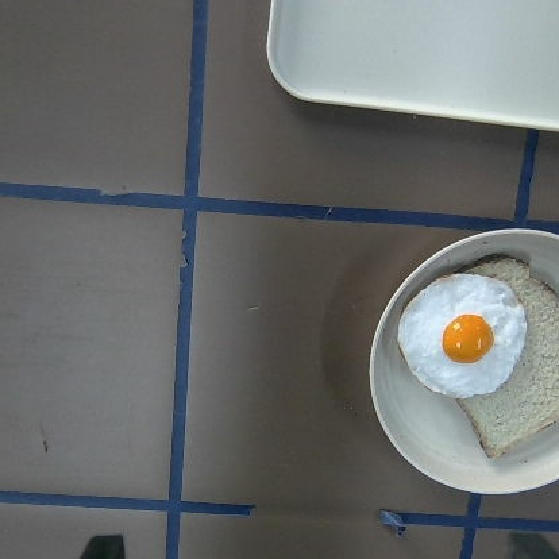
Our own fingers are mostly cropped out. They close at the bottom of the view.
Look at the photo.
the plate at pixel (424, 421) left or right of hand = Right
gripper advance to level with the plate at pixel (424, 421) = 31.9 cm
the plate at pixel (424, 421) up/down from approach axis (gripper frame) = 5.1 cm down
